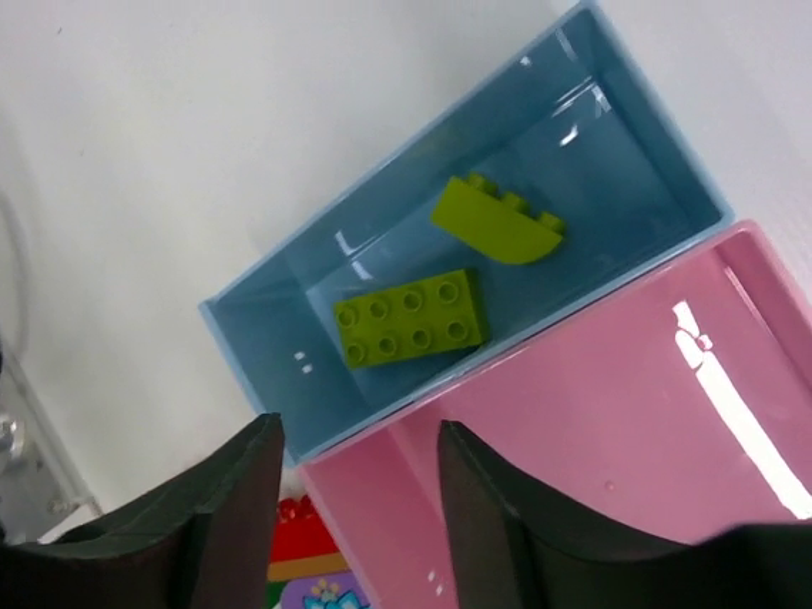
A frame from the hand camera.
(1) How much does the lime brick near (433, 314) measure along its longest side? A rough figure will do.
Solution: Approx. 6 cm
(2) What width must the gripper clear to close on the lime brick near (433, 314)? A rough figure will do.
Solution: Approx. 3 cm
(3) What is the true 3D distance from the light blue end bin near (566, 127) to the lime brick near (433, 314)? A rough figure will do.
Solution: Approx. 9 cm
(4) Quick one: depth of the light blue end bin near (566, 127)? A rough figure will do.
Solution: Approx. 22 cm
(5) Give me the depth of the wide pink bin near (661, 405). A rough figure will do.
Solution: Approx. 22 cm
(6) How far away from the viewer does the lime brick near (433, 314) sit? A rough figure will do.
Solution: Approx. 24 cm
